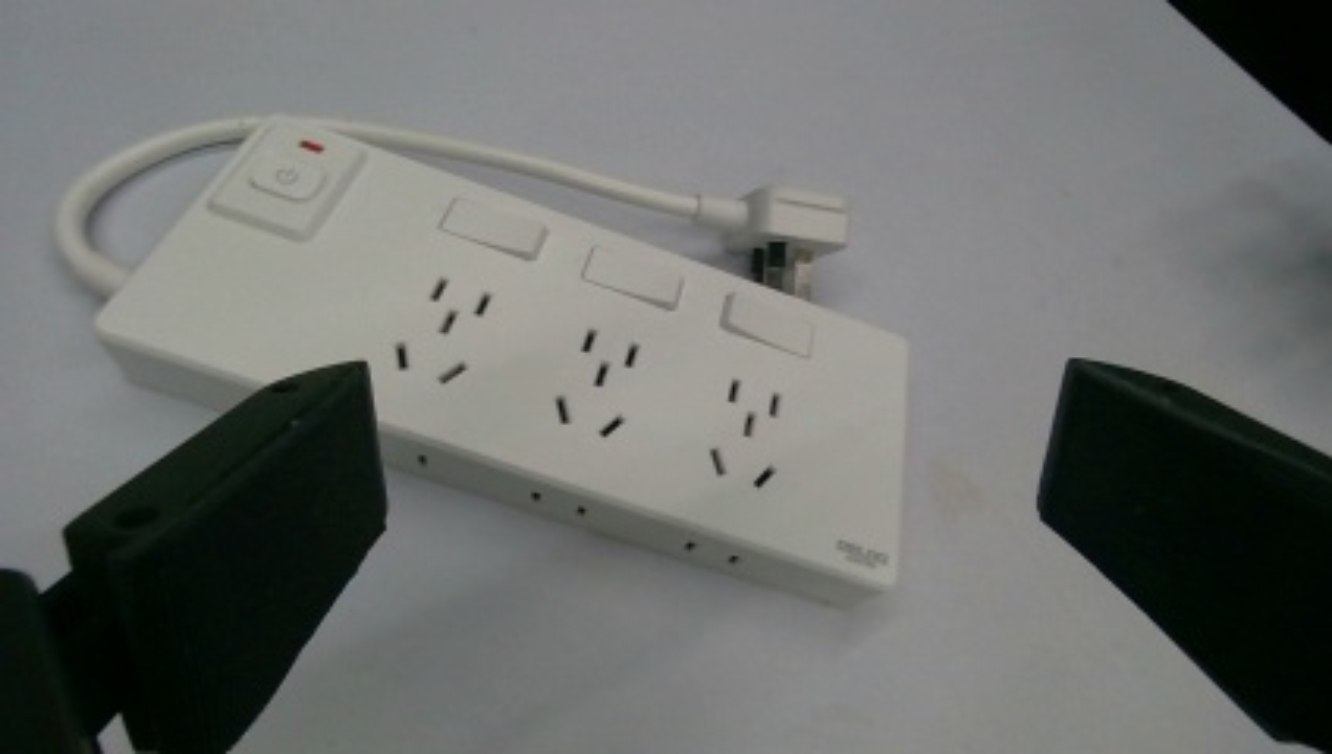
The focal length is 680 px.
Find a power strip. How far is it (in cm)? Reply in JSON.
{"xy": [519, 378], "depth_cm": 18.3}
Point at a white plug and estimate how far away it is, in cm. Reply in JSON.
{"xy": [786, 224], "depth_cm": 22.3}
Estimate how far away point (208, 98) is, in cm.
23.0
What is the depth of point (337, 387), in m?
0.081
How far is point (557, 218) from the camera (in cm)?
21.1
